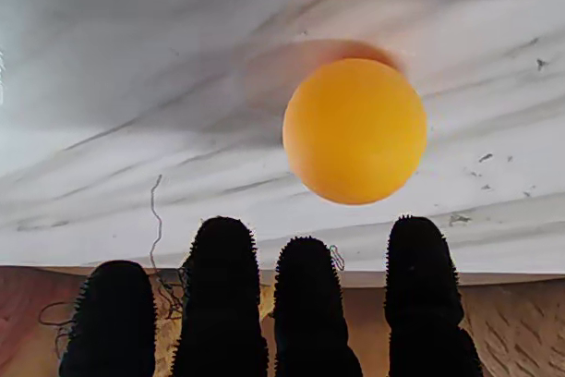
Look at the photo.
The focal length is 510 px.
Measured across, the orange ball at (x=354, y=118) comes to 4cm.
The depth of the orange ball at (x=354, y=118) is 12cm.
